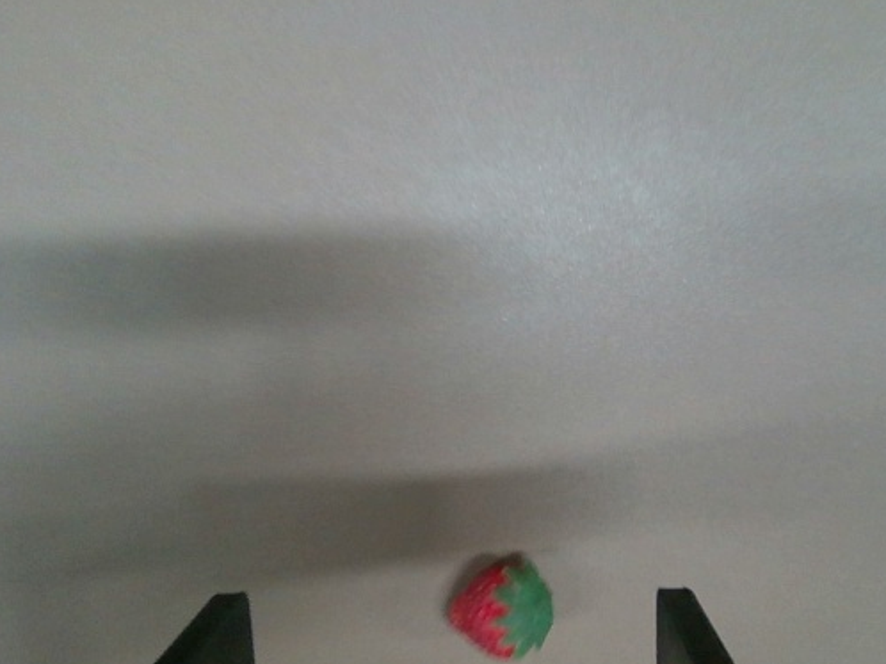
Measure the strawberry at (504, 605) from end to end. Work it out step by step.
True size: about 3.0 cm
Opposite edges: (473, 577), (542, 639)
Size in the image = sqrt((542 - 473)^2 + (639 - 577)^2) = 93 px
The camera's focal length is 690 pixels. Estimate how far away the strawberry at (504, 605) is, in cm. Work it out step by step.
Distance = focal length * true size / size in the image = 690 * 3.0 / 93 = 22.3 cm
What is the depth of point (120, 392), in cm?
21.8
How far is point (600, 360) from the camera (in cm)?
23.7
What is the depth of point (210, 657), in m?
0.128
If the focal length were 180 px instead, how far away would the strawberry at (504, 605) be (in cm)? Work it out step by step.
Distance = focal length * true size / size in the image = 180 * 3.0 / 93 = 5.8 cm
